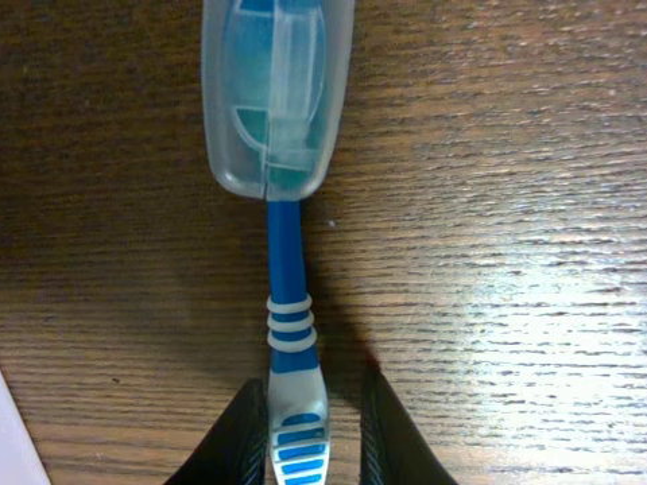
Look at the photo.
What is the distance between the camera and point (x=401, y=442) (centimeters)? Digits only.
7

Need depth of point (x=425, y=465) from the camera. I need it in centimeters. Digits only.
6

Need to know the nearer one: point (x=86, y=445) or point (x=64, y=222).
point (x=64, y=222)

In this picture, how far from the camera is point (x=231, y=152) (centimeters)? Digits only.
7

